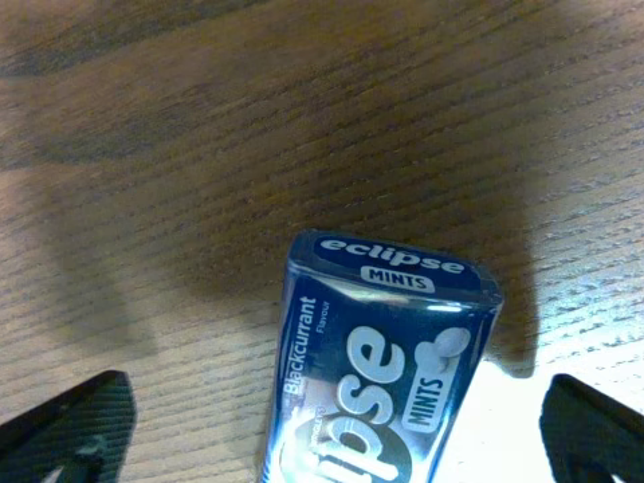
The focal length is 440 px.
(1) Please report the distance between the lens and the surface at (90, 295). Report lengths in centimetres. Round it.
Solution: 11 cm.
(2) Please report the distance between the lens and the surface at (266, 62). Report lengths in centimetres. Round it.
Solution: 8 cm.
(3) Please report the distance between the lens and the surface at (580, 324). Report lengths in centimetres. Round it.
Solution: 10 cm.
(4) Please report the distance between the lens and the surface at (499, 428). Report lengths in centimetres. Round it.
Solution: 11 cm.
(5) Please report the distance between the lens and the surface at (474, 332). Report lengths in centimetres. Round it.
Solution: 7 cm.
(6) Please report the distance between the lens and the surface at (538, 306). Report lengths in centimetres. Round it.
Solution: 9 cm.
(7) Any idea how far the surface at (266, 62) is from the surface at (474, 332) in centimetres? Round it.
Solution: 6 cm.
